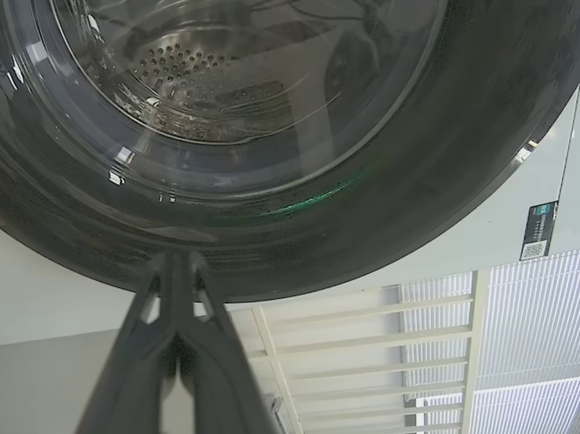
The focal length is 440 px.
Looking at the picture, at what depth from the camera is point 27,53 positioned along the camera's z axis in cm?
29.8

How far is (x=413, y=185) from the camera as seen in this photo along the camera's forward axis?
0.374m

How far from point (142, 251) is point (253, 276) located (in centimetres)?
10.5

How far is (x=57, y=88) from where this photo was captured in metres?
0.321

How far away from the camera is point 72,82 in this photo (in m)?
0.327

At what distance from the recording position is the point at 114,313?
0.435 meters

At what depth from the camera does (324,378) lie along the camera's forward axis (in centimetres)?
202.8

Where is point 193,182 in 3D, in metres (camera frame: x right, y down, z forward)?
(-0.089, -0.032, 0.398)

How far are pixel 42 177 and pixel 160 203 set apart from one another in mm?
107

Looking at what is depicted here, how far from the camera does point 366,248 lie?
1.275ft

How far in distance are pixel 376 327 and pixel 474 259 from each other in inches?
59.93

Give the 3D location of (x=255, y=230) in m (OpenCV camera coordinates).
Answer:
(-0.032, 0.013, 0.410)

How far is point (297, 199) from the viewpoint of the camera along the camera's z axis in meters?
0.403

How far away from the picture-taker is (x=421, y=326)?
1.890 metres

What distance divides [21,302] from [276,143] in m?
0.328

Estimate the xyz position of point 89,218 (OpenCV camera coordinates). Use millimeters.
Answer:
(-175, 2, 359)

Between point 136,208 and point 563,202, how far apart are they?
34.9 centimetres
